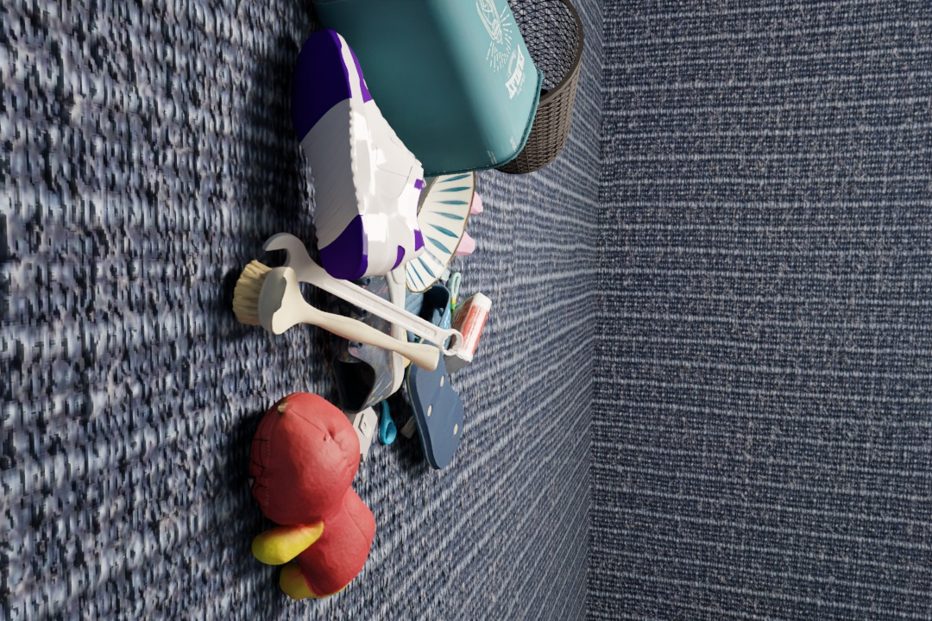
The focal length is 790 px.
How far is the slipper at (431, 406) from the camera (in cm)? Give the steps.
Opposite edges: (414, 364), (443, 468)
Actual span across the view: about 14.8 cm
Apparent span = sqrt((443 - 414)^2 + (468 - 364)^2) = 108 px
Depth = focal length * actual span / apparent span = 790 * 14.8 / 108 = 108.3 cm
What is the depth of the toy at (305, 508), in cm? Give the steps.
Opposite edges: (309, 392), (315, 599)
Actual span across the view: about 19.7 cm
Apparent span = sqrt((315 - 309)^2 + (599 - 392)^2) = 207 px
Depth = focal length * actual span / apparent span = 790 * 19.7 / 207 = 75.2 cm
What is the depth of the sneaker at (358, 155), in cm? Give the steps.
Opposite edges: (332, 30), (382, 274)
Actual span across the view: about 24.1 cm
Apparent span = sqrt((382 - 332)^2 + (274 - 30)^2) = 249 px
Depth = focal length * actual span / apparent span = 790 * 24.1 / 249 = 76.5 cm
